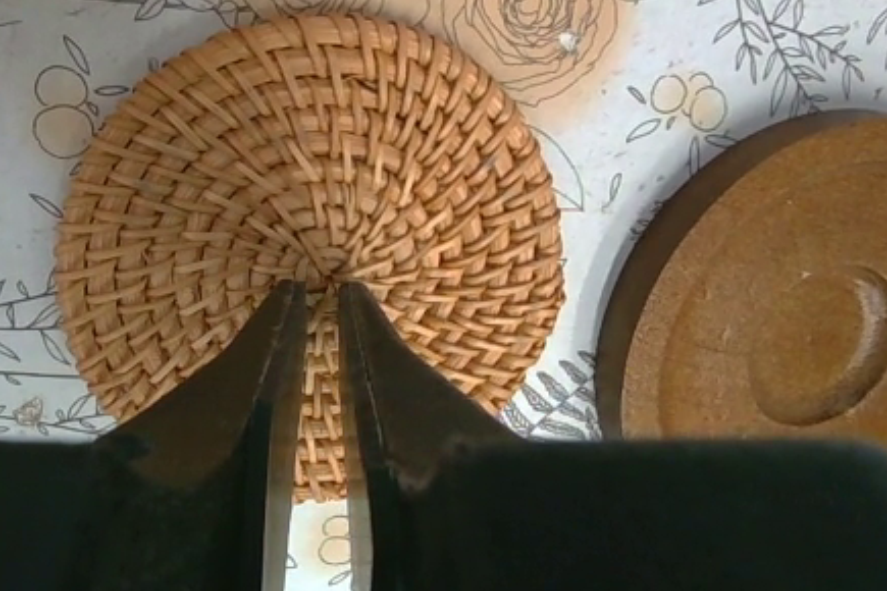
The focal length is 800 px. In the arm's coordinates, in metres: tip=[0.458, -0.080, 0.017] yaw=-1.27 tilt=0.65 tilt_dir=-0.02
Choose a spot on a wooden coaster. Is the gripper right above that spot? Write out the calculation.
Wooden coaster: pixel (796, 298)
Going straight down, the gripper lands at: (315, 294)
Offset right in the image ≈ 0.110 m
Offset up in the image ≈ -0.010 m
Image right, in the arm's axes = (cos(yaw), sin(yaw)) = (cos(-1.27), sin(-1.27)) = (0.296, -0.955)
Image up, in the arm's axes = (-sin(yaw), cos(yaw)) = (0.955, 0.296)
Move = offset right * image right + offset up * image up = 0.110 * (0.296, -0.955) + (-0.010) * (0.955, 0.296) = (0.023, -0.108) m
Target = tip + move = (0.458, -0.080) + (0.023, -0.108) = (0.481, -0.188) m
Length of the move = sqrt(0.023^2 + (-0.108)^2) = 0.110 m
Lined up (within 0.02 m)? 0.110 >= 0.02, so no
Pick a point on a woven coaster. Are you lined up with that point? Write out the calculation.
Woven coaster: pixel (321, 151)
Going straight down, the gripper lands at: (315, 294)
Offset right in the image ≈ 0.001 m
Offset up in the image ≈ 0.028 m
Image right, in the arm's axes = (cos(yaw), sin(yaw)) = (cos(-1.27), sin(-1.27)) = (0.296, -0.955)
Image up, in the arm's axes = (-sin(yaw), cos(yaw)) = (0.955, 0.296)
Move = offset right * image right + offset up * image up = 0.001 * (0.296, -0.955) + 0.028 * (0.955, 0.296) = (0.027, 0.007) m
Target = tip + move = (0.458, -0.080) + (0.027, 0.007) = (0.485, -0.073) m
Length of the move = sqrt(0.027^2 + 0.007^2) = 0.028 m
Lined up (within 0.02 m)? 0.028 >= 0.02, so no
